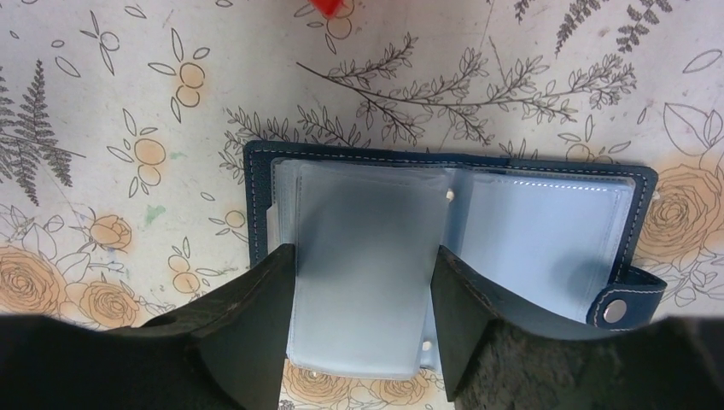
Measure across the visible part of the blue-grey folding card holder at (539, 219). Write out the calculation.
True span ≈ 16.7 cm
Edge pixels: (250, 255), (664, 282)
Apparent span = √((664 - 250)² + (282 - 255)²) = 415 px
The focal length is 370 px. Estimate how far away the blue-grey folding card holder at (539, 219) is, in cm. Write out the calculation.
Depth = focal length · true span / apparent span = 370 · 16.7 / 415 = 14.9 cm
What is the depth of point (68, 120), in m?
0.146
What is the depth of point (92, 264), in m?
0.168
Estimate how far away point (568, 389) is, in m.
0.052
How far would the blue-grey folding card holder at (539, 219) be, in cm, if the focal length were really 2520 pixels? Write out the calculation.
Depth = focal length · true span / apparent span = 2520 · 16.7 / 415 = 101.4 cm
